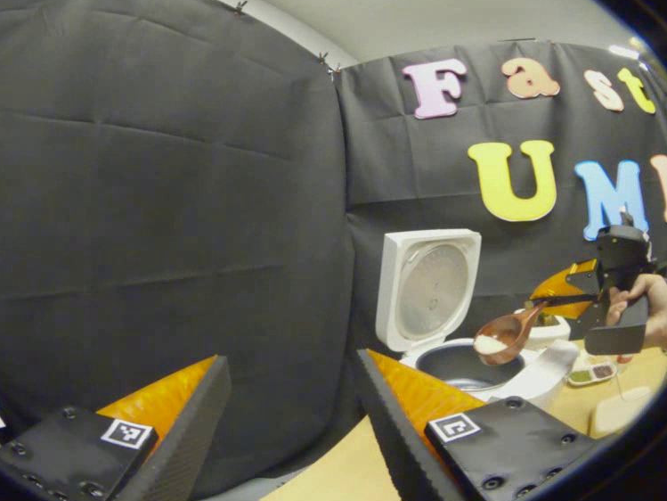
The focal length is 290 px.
Query: Find the distance between the spot at pixel 224,296 and the camera.
Result: 75.8 centimeters.
Query: Find the distance between the spot at pixel 255,147 and the camera.
Result: 84.5 centimeters.
Query: Which of the spot at pixel 354,126 or the spot at pixel 417,381 is the shorter distance from the camera?
Result: The spot at pixel 417,381.
Query: The spot at pixel 229,313 or the spot at pixel 368,78: which one is farther away from the camera?
Result: The spot at pixel 368,78.
Query: i need the depth for the spot at pixel 334,179
Result: 119.0 centimeters.
